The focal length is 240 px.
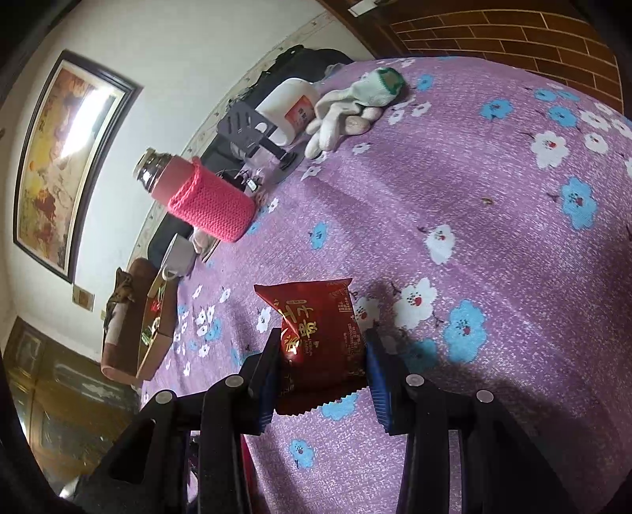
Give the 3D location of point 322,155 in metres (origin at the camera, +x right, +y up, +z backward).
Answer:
(-0.001, 0.135, -0.258)

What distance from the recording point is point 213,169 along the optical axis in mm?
1216

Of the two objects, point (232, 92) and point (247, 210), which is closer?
point (247, 210)

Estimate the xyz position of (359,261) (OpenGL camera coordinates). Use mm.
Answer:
(24, 7, -156)

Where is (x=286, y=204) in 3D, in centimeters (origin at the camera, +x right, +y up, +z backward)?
(-4.1, 7.7, -26.6)

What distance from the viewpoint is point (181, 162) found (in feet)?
0.83

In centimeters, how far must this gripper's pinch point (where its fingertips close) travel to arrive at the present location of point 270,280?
10.9

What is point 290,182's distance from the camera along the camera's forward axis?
28.4cm

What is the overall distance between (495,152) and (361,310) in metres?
0.13

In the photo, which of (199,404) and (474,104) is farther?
(474,104)

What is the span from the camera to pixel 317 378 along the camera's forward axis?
9.5 cm

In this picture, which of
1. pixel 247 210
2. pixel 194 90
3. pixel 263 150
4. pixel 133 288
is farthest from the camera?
pixel 133 288

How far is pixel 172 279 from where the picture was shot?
49.2 cm

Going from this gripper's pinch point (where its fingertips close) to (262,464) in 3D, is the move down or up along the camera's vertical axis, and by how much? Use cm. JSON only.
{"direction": "down", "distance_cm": 10.3}

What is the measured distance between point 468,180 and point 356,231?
3.30 inches

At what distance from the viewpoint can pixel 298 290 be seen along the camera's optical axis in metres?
0.11

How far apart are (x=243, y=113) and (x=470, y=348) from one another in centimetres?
36.5

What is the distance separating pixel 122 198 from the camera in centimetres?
128.2

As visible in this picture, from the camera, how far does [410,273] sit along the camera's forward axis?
126 millimetres

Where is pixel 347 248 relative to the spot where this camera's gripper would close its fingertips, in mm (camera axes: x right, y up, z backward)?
(16, 54, -39)

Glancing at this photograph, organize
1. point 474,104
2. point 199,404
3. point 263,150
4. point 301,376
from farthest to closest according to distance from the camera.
point 263,150 > point 474,104 > point 301,376 > point 199,404

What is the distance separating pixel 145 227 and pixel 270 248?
72.07 inches

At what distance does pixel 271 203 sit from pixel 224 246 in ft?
0.41

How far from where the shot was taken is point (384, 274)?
0.456ft

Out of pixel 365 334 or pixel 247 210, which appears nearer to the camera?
pixel 365 334

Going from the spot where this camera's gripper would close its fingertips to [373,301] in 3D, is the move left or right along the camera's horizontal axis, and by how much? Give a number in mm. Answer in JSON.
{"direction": "right", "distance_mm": 28}

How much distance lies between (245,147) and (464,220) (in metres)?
0.30
